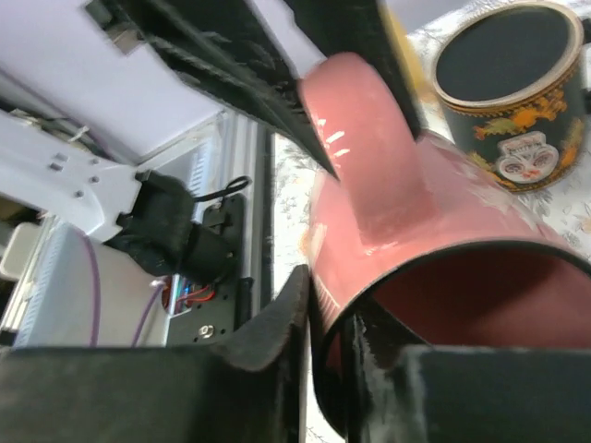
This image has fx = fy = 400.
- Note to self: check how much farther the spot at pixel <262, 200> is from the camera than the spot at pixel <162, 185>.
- 11.8 centimetres
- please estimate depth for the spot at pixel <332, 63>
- 10.5 centimetres
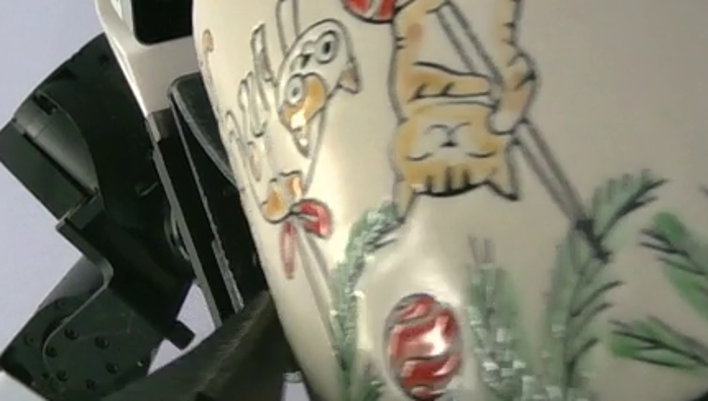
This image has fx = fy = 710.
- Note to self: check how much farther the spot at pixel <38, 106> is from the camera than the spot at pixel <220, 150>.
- 7.3 centimetres
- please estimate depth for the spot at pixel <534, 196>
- 8.7 centimetres
